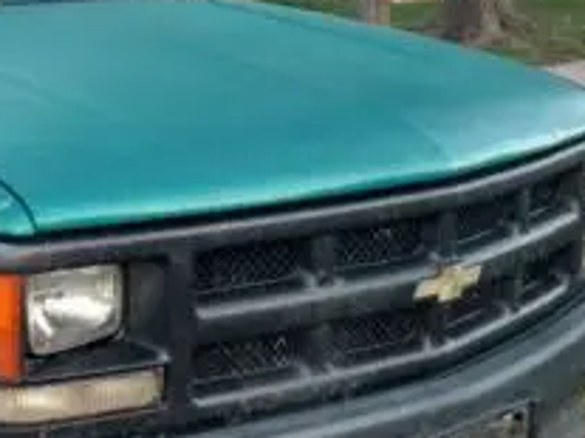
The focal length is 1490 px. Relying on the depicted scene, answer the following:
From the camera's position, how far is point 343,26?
3853mm

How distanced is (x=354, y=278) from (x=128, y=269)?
487mm

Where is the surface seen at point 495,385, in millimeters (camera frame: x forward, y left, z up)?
(3028, -398, -332)

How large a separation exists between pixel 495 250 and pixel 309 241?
1.75 feet

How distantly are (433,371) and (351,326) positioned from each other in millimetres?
230

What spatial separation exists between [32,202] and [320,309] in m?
0.60

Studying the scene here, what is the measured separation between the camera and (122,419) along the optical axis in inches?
100

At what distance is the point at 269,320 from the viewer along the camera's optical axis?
265 cm

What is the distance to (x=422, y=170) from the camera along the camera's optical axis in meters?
2.89

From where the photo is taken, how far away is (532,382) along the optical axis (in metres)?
3.16

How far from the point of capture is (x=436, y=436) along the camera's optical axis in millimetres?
2862

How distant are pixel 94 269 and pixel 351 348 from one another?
0.60 metres

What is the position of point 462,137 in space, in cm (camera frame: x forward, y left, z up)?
(307, -33, 16)

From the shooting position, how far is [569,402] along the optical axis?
3454mm

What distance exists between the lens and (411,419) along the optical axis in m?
2.83

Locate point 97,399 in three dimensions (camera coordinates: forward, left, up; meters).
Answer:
(2.51, 0.33, -0.31)

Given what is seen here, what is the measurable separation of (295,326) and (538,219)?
88 cm

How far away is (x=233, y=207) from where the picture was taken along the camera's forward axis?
260 cm
